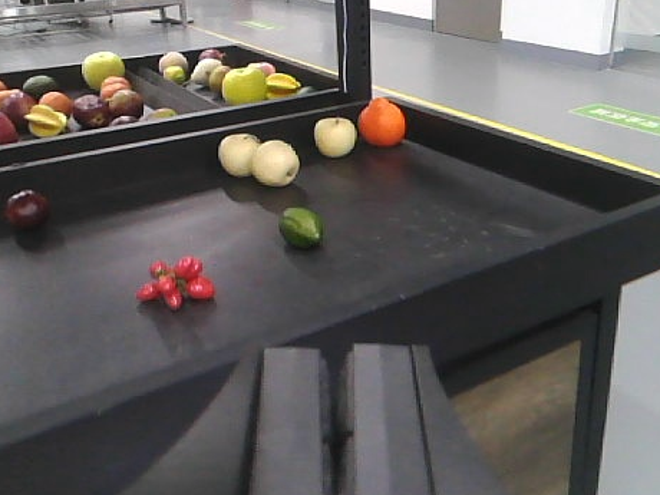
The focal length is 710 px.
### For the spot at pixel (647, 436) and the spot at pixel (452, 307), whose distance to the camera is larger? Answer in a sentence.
In terms of distance to the camera, between the spot at pixel (647, 436) and the spot at pixel (452, 307) the larger belongs to the spot at pixel (647, 436).

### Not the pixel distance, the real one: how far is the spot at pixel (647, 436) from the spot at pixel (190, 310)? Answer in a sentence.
The Euclidean distance from the spot at pixel (647, 436) to the spot at pixel (190, 310) measures 1.21 m.

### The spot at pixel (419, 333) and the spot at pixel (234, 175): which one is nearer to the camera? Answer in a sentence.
Between the spot at pixel (419, 333) and the spot at pixel (234, 175), the one that comes first in depth is the spot at pixel (419, 333).

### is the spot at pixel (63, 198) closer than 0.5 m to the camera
No

